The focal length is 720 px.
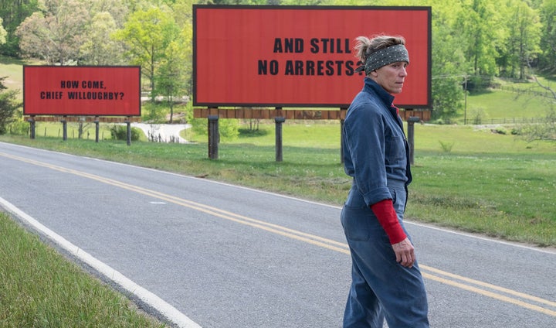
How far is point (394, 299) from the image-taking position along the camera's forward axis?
3.95m

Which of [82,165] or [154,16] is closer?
[82,165]

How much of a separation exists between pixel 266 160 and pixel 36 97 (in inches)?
903

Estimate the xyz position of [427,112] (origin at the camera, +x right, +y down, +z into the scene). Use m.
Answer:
(6.00, -2.06, 28.92)

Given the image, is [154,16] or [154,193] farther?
[154,16]

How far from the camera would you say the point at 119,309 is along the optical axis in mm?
5996

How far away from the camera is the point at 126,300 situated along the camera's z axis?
652 cm

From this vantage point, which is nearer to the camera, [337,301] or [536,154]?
[337,301]

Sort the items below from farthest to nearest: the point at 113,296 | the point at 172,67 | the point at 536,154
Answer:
the point at 172,67 > the point at 536,154 > the point at 113,296

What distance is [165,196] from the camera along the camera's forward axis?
15844 mm

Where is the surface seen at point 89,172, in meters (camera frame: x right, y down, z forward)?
(-5.69, 0.27, 21.81)

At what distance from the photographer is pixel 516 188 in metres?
20.2

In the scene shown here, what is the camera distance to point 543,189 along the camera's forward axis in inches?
794

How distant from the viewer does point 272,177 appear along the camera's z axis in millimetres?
22625

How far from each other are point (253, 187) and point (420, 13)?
43.6ft

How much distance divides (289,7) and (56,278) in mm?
23205

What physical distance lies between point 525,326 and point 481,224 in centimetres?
645

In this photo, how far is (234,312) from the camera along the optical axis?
6512mm

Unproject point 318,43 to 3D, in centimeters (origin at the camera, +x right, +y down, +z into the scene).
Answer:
(164, -485, 2909)

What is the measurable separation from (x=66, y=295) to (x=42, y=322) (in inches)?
26.8

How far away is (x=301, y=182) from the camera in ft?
69.6

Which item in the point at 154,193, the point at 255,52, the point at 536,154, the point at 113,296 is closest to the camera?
the point at 113,296

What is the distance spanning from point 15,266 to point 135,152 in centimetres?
2931
